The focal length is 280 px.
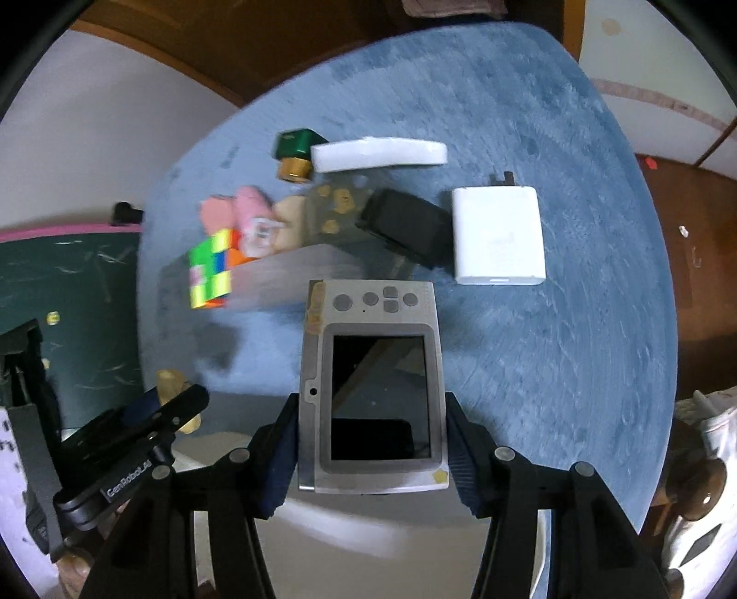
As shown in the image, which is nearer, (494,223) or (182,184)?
(494,223)

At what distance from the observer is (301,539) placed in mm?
207

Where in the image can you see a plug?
[407,227]

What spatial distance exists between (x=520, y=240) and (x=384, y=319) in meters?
0.076

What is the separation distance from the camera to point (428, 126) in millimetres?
164

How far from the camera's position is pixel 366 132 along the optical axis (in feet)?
0.603

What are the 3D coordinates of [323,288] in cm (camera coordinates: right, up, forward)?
(-2.1, 1.5, 11.7)

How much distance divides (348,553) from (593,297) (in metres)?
0.275

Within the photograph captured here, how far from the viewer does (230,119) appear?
25.7 cm

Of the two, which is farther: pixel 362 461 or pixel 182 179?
pixel 182 179

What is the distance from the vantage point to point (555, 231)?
13.7 centimetres

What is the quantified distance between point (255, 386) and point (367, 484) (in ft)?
0.575

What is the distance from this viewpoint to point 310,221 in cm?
18.2

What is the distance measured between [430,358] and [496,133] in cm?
15.8

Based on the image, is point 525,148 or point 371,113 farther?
point 371,113

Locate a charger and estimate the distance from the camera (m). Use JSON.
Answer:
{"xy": [497, 234], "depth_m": 0.122}

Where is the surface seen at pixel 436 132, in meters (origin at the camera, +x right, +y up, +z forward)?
(0.045, 0.135, 0.162)

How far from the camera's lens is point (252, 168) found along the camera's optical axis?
0.766 feet

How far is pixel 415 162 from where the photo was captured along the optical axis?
0.155m
